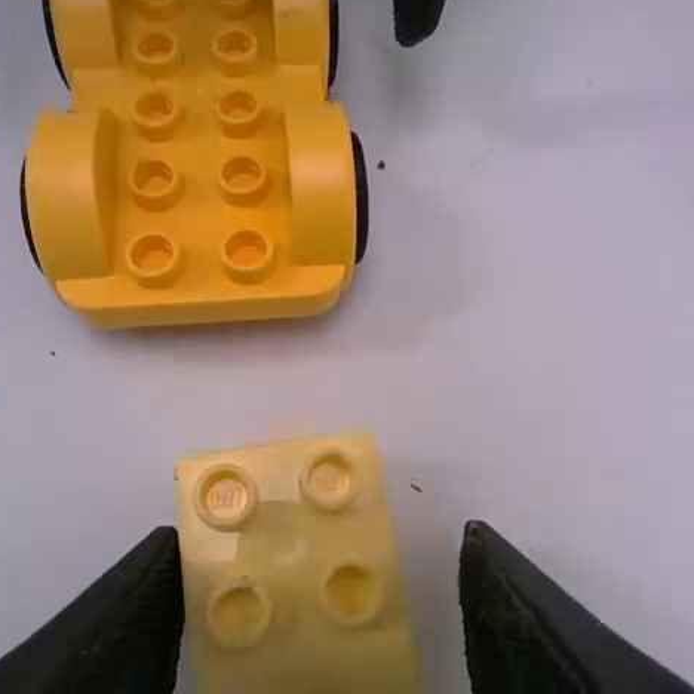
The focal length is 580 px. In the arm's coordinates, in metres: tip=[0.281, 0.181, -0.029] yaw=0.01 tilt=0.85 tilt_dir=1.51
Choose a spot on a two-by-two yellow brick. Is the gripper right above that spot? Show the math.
Two-by-two yellow brick: pixel (294, 651)
Spot straight below the gripper: (321, 558)
Error right in the image ≈ -0.005 m
Error up in the image ≈ -0.013 m
Image right, in the arm's axes = (cos(yaw), sin(yaw)) = (cos(0.01), sin(0.01)) = (1.000, 0.010)
Image up, in the arm's axes = (-sin(yaw), cos(yaw)) = (-0.010, 1.000)
Move = error right × image right + error up × image up = -0.005 × (1.000, 0.010) + (-0.013) × (-0.010, 1.000) = (-0.005, -0.013) m
New position = tip + move = (0.281, 0.181) + (-0.005, -0.013) = (0.276, 0.168) m
Length of the move = √((-0.005)² + (-0.013)²) = 0.014 m
Lined up (within 0.02 m)? 0.014 < 0.02, so yes
